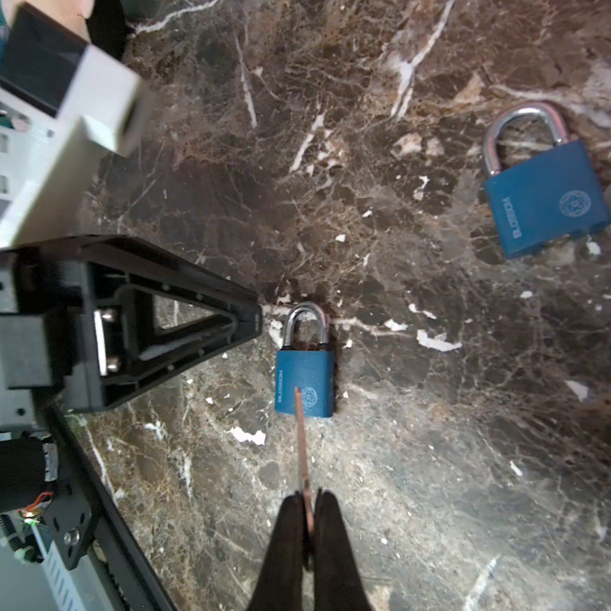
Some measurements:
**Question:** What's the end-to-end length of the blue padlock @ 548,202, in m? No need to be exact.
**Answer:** 0.06

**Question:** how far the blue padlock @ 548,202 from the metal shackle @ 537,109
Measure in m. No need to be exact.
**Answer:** 0.04

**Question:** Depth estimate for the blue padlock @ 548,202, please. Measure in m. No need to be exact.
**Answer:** 0.14

